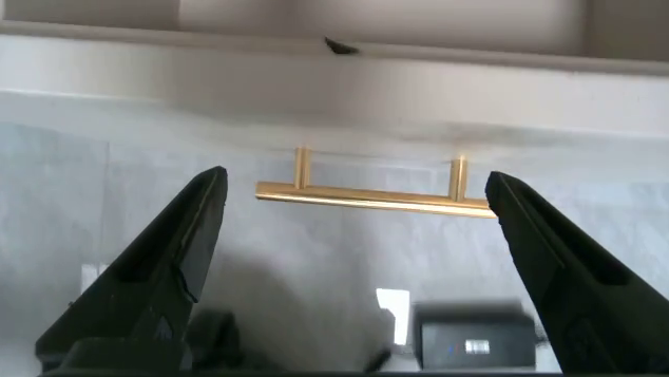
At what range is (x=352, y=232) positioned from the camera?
0.924 ft

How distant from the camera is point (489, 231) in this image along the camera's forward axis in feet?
0.941

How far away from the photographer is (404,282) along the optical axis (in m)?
0.293

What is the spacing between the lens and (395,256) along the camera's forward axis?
0.947ft
